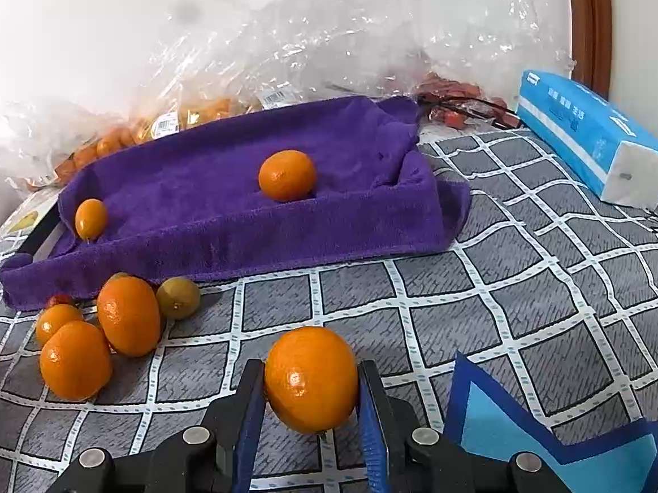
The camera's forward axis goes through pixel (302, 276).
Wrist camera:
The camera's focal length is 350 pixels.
Input: Estimate where the blue tissue pack is relative to the camera in 3D, returning x, y, z in mm with axes x right, y forward, z up.
Output: (211, 190, 105)
